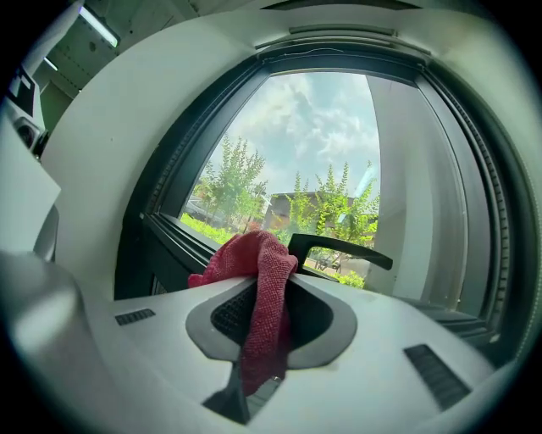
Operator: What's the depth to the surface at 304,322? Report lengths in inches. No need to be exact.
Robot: 3 inches
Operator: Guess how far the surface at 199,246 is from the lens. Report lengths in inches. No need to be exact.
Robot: 7 inches
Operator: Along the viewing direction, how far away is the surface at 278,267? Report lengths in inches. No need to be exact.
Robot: 3 inches
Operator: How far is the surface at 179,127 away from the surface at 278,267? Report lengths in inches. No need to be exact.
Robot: 16 inches
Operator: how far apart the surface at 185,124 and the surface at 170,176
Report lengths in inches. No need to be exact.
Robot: 6 inches
